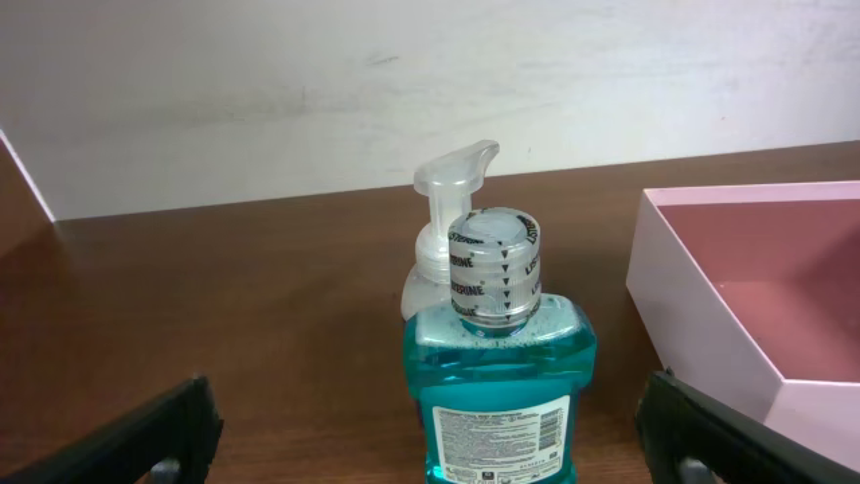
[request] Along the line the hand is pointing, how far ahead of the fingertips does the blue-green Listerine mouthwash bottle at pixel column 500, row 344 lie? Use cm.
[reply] 5.3 centimetres.
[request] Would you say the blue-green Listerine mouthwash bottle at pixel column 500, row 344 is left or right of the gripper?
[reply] Right.
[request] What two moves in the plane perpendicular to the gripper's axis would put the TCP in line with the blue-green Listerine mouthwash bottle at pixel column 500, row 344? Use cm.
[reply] Right: 2.5 centimetres, down: 2.9 centimetres.
